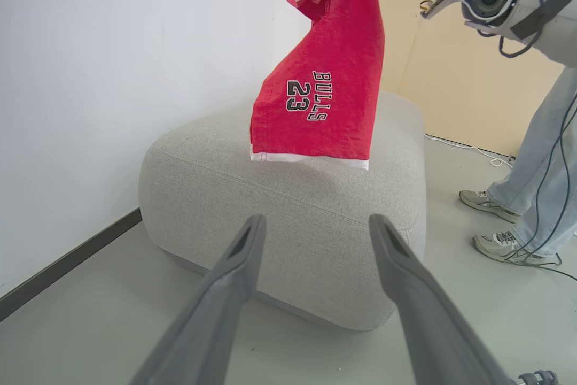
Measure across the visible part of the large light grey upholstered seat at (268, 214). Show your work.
Physical span ≈ 55.3 cm
Edges: (143, 219), (425, 210)
Span in the image = √((425 − 143)² + (219 − 210)²) = 282 px
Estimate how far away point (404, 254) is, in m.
0.078
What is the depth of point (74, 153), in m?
0.528
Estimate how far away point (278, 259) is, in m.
0.442
